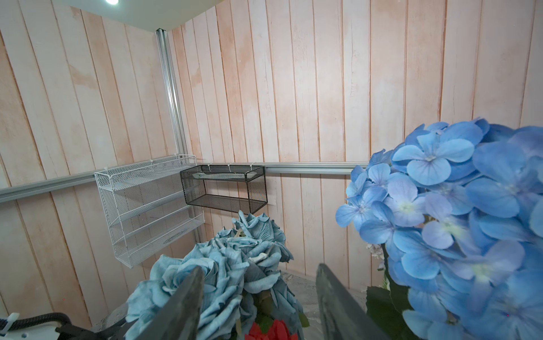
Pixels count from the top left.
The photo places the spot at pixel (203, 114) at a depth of 83.1 centimetres.
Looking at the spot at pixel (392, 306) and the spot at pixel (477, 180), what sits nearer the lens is the spot at pixel (477, 180).
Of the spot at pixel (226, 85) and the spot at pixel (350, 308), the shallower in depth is the spot at pixel (350, 308).
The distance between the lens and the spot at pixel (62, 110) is 58.6 centimetres.
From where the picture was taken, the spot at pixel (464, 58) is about 40.1 centimetres away.
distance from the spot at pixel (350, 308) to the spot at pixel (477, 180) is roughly 12.2 centimetres
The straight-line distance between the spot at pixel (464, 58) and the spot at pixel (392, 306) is 49.3 centimetres.
